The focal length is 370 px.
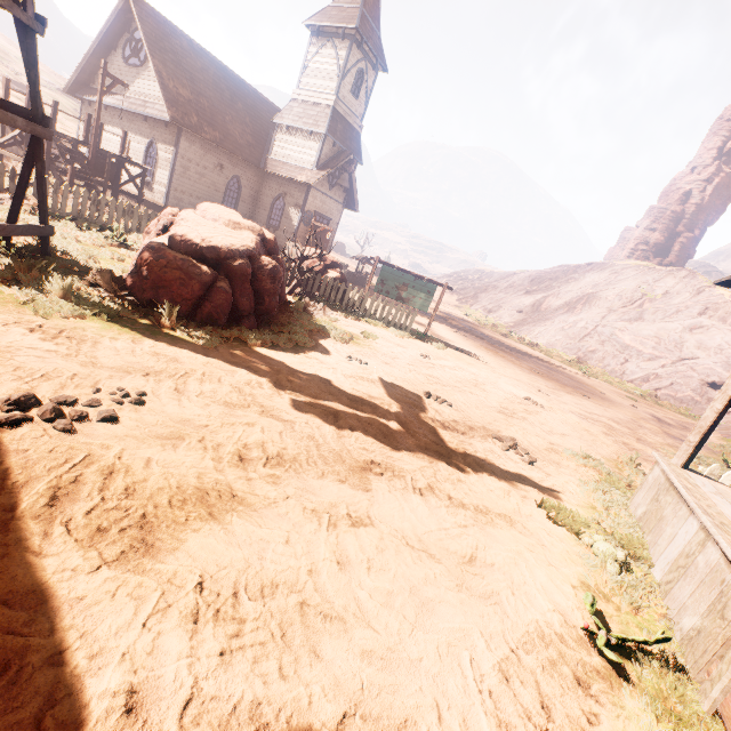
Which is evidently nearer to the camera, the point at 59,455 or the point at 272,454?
the point at 59,455

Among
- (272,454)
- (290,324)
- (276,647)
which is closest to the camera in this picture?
(276,647)

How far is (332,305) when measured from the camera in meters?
13.8

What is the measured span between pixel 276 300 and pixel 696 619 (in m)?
7.47

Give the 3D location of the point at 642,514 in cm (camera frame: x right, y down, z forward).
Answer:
(397, 213, 523)

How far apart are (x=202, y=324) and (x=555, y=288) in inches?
2165

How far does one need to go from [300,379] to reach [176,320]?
7.83 ft

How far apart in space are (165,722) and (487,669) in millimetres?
1890

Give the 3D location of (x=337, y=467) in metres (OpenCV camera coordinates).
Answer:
(-0.30, 1.11, 3.98)

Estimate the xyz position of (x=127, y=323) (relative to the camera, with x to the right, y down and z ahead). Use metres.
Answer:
(-3.62, -0.63, 5.56)

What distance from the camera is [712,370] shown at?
2742 centimetres

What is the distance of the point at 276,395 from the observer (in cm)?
509

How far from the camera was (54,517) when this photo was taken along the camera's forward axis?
2.31m

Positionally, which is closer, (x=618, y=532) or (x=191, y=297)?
(x=618, y=532)

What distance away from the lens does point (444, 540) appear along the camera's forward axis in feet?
11.4

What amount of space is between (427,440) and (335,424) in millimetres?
1487

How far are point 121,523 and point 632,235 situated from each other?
7910 cm

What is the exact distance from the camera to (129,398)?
12.4 ft

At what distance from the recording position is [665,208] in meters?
58.4

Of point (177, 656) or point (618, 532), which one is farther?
point (618, 532)

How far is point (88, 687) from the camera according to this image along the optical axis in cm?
164

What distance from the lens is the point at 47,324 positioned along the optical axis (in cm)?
461

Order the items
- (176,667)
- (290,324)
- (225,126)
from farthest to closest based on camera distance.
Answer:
(225,126) → (290,324) → (176,667)
